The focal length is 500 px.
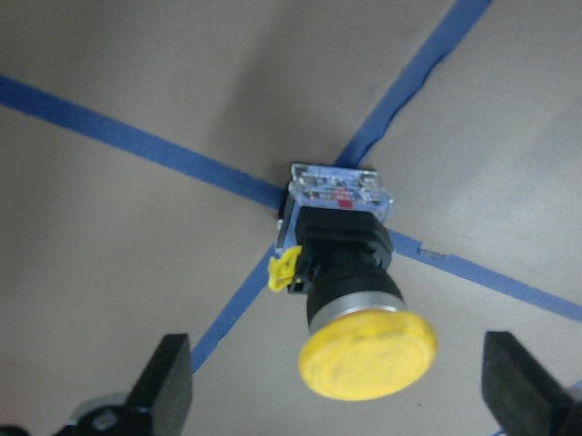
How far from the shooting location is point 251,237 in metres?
0.202

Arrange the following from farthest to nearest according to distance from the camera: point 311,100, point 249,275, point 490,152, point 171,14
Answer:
point 249,275
point 490,152
point 311,100
point 171,14

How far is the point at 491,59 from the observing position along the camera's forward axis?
160mm

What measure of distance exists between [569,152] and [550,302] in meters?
0.100

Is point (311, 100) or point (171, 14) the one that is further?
point (311, 100)

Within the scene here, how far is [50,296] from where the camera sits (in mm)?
213

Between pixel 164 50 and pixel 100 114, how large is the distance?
0.101 feet

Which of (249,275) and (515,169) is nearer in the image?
(515,169)

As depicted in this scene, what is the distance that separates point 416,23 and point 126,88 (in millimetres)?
91

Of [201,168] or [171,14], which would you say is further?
[201,168]

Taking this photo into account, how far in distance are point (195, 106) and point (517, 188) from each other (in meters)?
0.130

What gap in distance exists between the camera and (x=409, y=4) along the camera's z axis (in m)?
0.146

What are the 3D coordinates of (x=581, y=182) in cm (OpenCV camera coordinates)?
(11.9, -1.4, 20.1)

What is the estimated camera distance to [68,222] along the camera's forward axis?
0.614ft

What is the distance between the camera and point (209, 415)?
0.296 meters

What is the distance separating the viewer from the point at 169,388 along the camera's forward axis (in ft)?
0.403

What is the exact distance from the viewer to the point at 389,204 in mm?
172

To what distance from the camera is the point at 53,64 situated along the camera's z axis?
0.482 ft

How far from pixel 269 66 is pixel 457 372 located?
224 millimetres

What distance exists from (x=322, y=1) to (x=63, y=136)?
3.64 inches

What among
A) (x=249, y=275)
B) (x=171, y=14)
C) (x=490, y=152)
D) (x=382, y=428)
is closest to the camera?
(x=171, y=14)

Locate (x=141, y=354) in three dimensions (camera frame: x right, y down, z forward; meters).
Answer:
(-0.074, 0.068, 0.248)

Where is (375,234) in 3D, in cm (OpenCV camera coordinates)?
(2.7, 0.5, 15.6)
